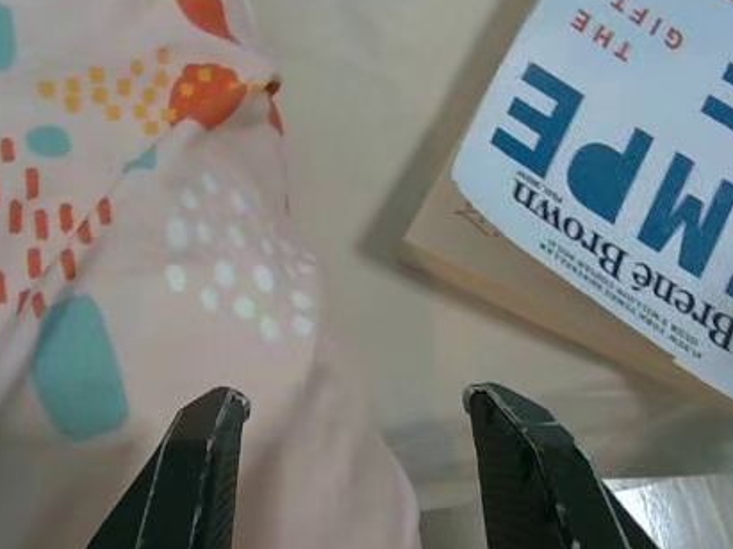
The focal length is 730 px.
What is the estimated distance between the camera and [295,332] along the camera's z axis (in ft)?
0.728

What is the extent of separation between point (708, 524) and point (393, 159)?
61.7cm

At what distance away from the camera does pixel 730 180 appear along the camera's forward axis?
289mm

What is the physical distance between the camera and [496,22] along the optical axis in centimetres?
32.8

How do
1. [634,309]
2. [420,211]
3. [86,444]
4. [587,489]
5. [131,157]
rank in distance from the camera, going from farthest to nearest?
1. [420,211]
2. [634,309]
3. [131,157]
4. [86,444]
5. [587,489]

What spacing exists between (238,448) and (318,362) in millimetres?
121

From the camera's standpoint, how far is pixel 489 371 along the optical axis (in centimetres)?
29.3

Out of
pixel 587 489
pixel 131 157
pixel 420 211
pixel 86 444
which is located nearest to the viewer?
pixel 587 489

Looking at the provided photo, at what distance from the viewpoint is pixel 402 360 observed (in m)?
0.293

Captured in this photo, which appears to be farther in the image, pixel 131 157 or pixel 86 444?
pixel 131 157

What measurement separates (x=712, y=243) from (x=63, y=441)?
239mm

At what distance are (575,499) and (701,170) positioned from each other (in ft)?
0.788

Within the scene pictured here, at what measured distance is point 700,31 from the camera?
11.58 inches

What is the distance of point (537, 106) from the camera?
0.277 m

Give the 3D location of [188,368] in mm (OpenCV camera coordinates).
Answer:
(-51, 27, 200)

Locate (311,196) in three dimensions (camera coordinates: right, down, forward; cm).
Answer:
(-2.4, -3.3, 30.8)

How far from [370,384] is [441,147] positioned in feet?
0.344

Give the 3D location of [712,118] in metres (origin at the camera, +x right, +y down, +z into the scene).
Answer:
(0.133, -0.060, 0.291)

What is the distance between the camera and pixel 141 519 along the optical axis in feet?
0.247

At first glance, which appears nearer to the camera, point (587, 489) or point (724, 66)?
point (587, 489)

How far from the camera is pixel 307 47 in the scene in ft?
1.079

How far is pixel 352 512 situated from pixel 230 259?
0.307ft
